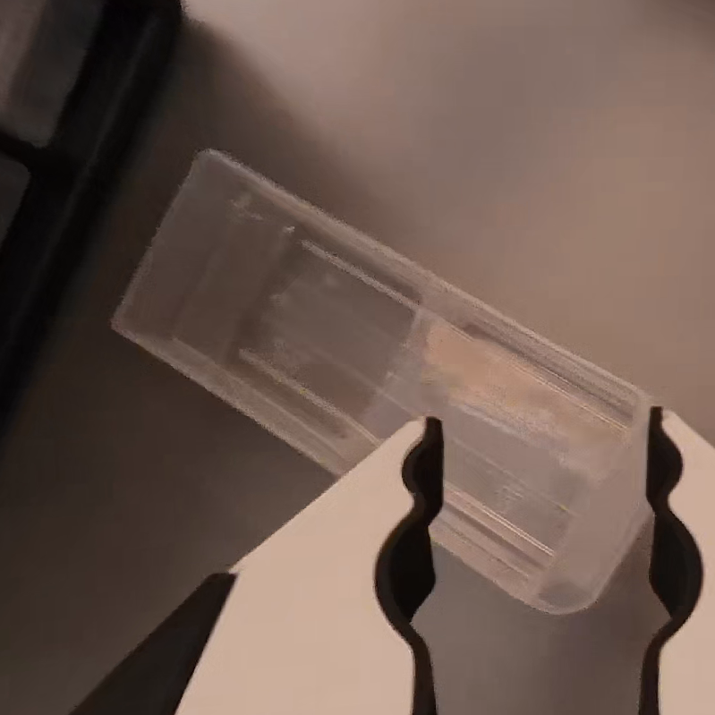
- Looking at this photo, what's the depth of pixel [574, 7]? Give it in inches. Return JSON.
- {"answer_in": 8.8}
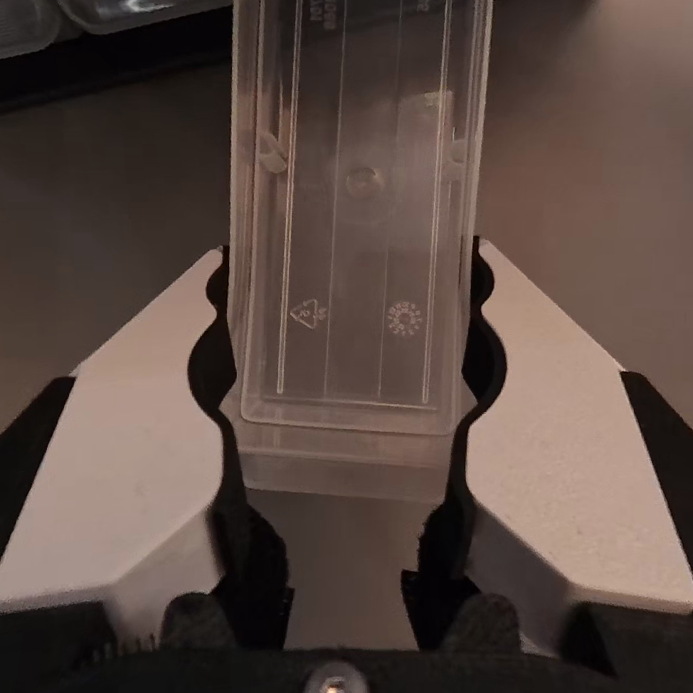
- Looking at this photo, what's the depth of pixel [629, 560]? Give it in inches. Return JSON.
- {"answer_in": 2.6}
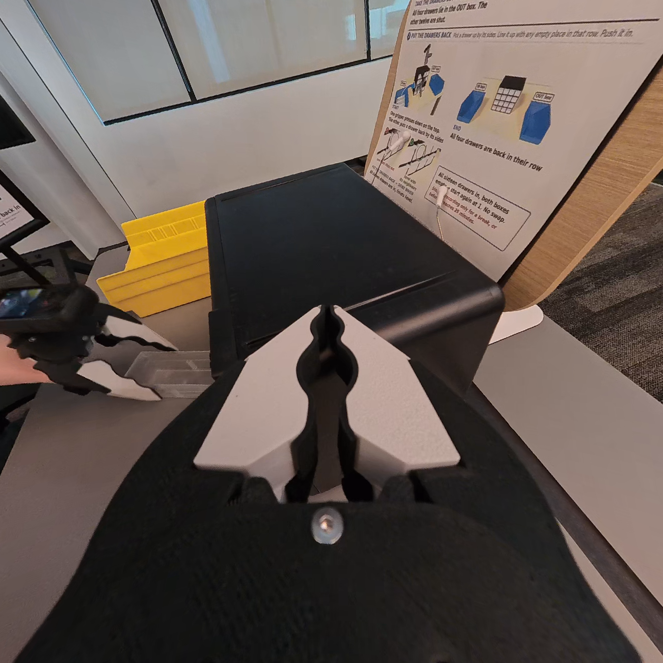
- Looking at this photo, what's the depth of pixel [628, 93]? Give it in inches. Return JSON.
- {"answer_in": 6.4}
